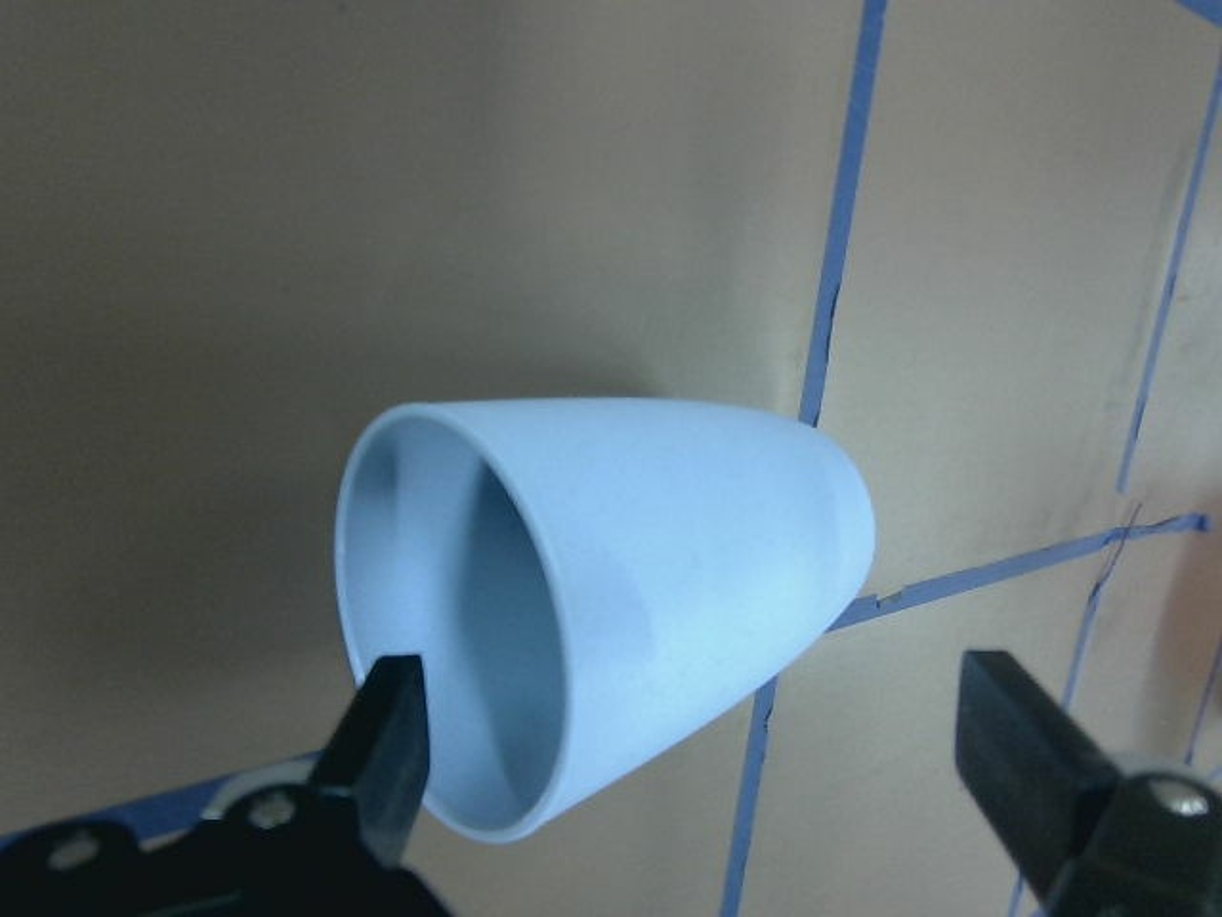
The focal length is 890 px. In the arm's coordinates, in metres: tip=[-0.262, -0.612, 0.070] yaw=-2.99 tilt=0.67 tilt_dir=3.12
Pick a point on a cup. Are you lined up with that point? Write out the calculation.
Cup: pixel (650, 575)
Where the gripper would land, going straight down: (691, 671)
Offset right in the picture ≈ -0.009 m
Offset up in the picture ≈ 0.022 m
Picture right, in the arm's axes = (cos(yaw), sin(yaw)) = (cos(-2.99), sin(-2.99)) = (-0.989, -0.151)
Picture up, in the arm's axes = (-sin(yaw), cos(yaw)) = (0.151, -0.989)
Move = offset right × picture right + offset up × picture up = -0.009 × (-0.989, -0.151) + 0.022 × (0.151, -0.989) = (0.012, -0.020) m
Goal = tip + move = (-0.262, -0.612) + (0.012, -0.020) = (-0.250, -0.632) m
Length of the move = √(0.012² + (-0.020)²) = 0.023 m
Lined up (within 0.02 m)? 0.023 ≥ 0.02, so no
